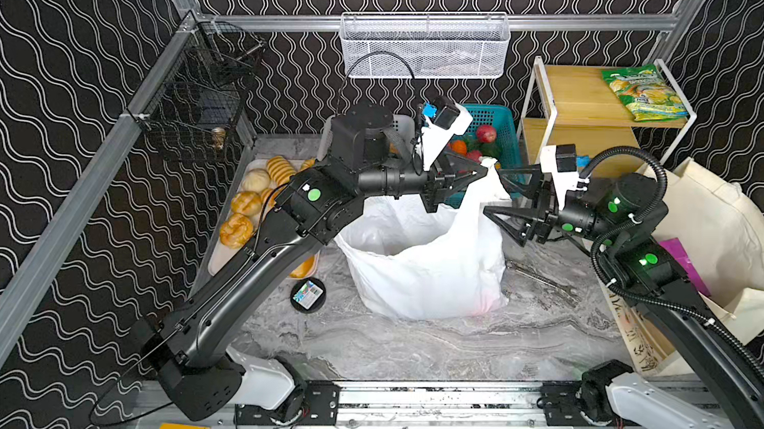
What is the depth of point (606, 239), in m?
0.56
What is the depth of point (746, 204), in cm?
75.1
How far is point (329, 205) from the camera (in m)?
0.43
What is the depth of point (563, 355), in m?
0.82
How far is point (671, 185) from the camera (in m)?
0.78
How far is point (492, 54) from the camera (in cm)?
88.5
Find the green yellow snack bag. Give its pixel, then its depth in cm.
(648, 97), 80.1 cm
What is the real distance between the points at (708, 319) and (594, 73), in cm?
60.5
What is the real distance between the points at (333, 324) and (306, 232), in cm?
52.1
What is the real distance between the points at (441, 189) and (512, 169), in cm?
18.4
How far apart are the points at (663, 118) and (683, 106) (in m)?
0.05
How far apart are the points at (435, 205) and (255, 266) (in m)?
0.23
